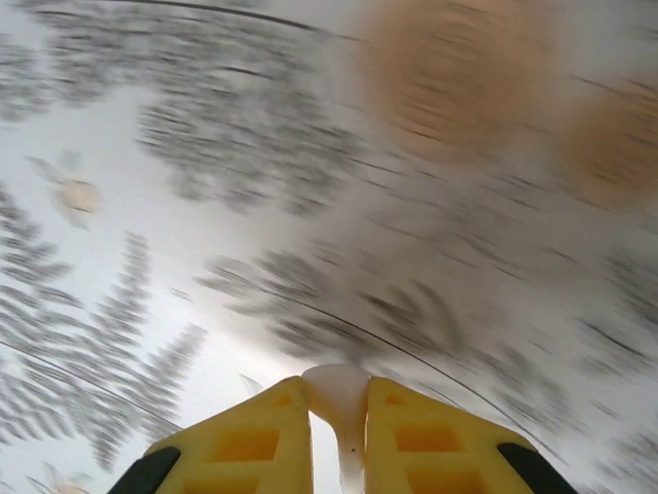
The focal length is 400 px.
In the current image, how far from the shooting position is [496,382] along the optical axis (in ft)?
0.347

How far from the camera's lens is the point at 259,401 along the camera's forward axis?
8.0 cm

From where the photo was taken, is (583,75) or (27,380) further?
(27,380)

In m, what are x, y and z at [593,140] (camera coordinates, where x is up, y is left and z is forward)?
(0.023, -0.057, 0.086)

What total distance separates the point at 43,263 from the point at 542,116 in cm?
12.5

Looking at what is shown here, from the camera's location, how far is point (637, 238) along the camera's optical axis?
0.303 ft

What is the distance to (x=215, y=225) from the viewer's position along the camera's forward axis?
9.7cm

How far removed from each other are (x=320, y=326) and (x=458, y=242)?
4.0 centimetres

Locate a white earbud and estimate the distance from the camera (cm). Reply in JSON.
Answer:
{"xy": [334, 383], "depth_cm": 9.6}

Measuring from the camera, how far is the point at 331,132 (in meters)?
0.089

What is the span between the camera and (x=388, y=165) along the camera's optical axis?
91 mm

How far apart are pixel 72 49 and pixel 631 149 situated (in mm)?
124

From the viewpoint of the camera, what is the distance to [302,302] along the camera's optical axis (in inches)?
4.01

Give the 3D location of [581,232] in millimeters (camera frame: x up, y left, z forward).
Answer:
(3, -58, 93)

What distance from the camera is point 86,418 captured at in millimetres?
117
